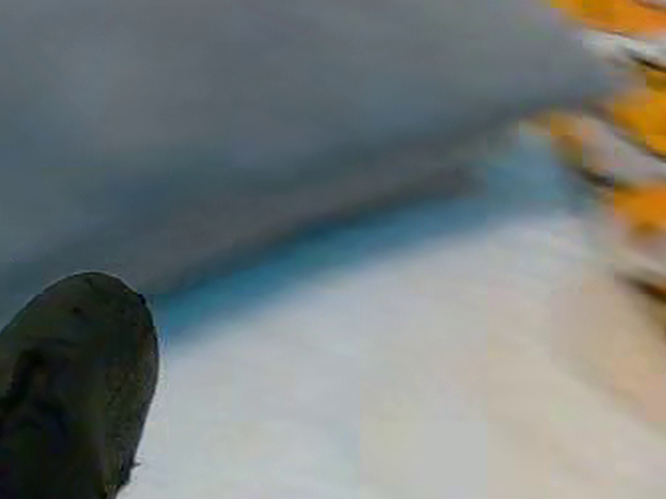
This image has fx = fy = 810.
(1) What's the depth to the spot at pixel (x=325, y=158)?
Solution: 0.332 meters
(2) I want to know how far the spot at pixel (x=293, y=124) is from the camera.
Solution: 0.320 meters
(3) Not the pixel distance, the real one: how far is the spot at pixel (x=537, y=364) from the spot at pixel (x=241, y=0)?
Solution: 0.199 meters
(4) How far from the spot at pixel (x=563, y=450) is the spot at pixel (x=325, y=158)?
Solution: 0.151 meters
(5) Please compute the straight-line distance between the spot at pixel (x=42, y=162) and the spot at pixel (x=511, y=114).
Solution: 0.207 meters
